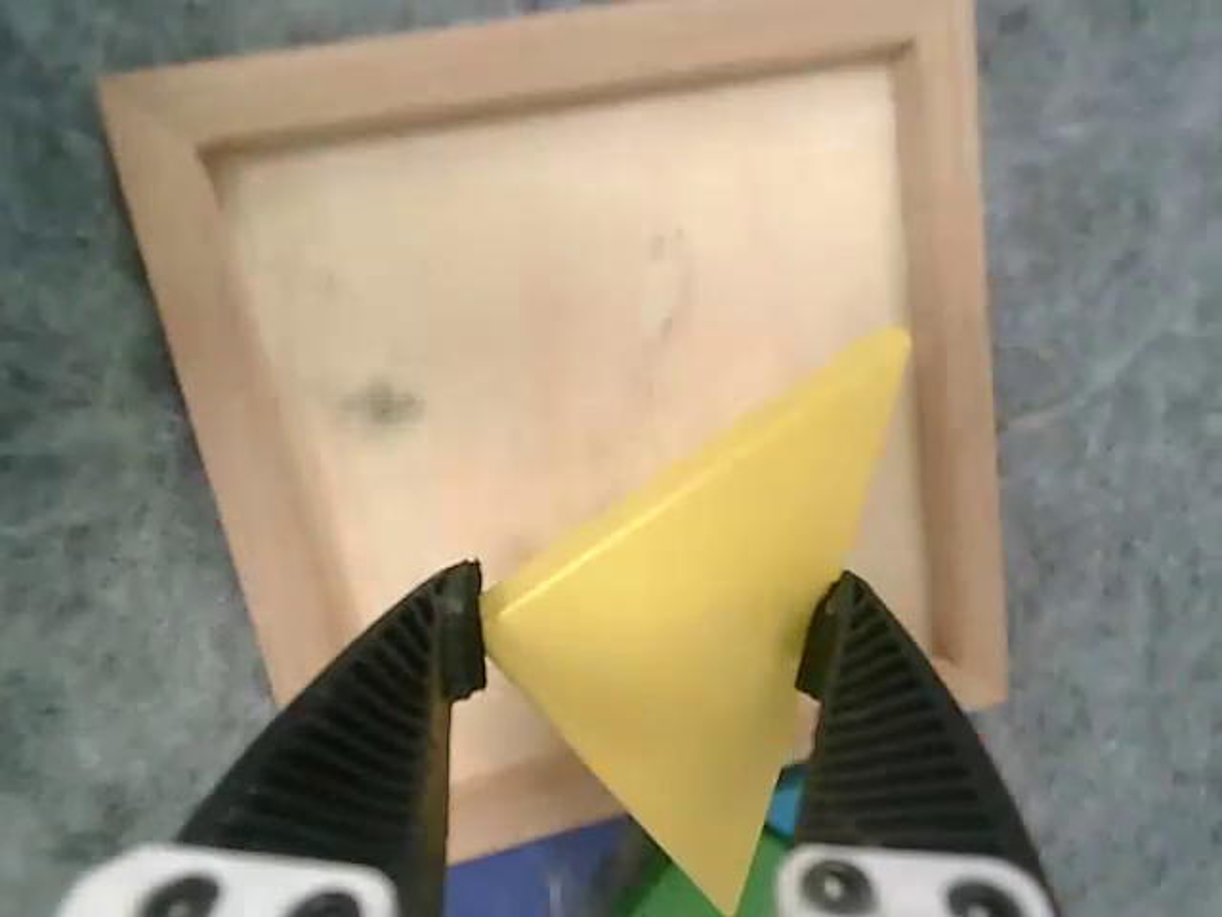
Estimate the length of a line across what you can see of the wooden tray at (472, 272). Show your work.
True size ≈ 13.9 cm
Opposite edges: (184, 387), (985, 344)
Size in the image = √((985 − 184)² + (387 − 344)²) = 802 px
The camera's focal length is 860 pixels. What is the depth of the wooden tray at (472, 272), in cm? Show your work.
Distance = focal length × true size ÷ size in the image = 860 × 13.9 ÷ 802 = 14.9 cm
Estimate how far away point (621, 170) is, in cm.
14.1
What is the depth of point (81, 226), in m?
0.125
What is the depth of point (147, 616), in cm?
14.0
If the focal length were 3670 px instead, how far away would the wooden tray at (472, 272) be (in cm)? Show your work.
Distance = focal length × true size ÷ size in the image = 3670 × 13.9 ÷ 802 = 63.6 cm
